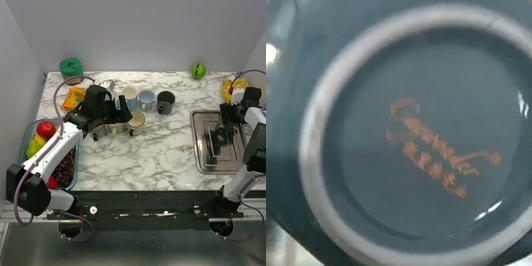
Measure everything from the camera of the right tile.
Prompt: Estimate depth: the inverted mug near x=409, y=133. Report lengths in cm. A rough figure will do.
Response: 9

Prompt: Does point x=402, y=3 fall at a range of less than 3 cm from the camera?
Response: No.

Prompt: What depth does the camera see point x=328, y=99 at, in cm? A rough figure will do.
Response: 8

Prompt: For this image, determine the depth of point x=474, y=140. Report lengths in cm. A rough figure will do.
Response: 9

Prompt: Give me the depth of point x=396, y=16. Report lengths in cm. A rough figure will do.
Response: 8

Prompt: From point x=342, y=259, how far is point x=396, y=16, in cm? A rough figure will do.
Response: 4

